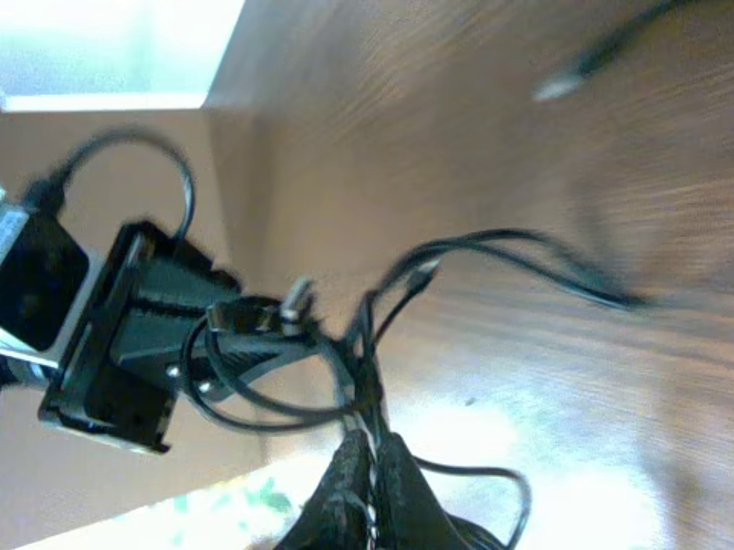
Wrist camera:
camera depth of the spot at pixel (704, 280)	0.183 meters
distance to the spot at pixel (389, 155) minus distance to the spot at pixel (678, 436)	0.184 meters
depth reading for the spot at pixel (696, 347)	0.190 meters
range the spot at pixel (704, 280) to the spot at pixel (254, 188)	0.698 meters
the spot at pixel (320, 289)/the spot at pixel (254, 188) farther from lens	the spot at pixel (254, 188)
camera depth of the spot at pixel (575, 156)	0.229 meters
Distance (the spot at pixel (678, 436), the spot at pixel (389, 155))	0.269 meters
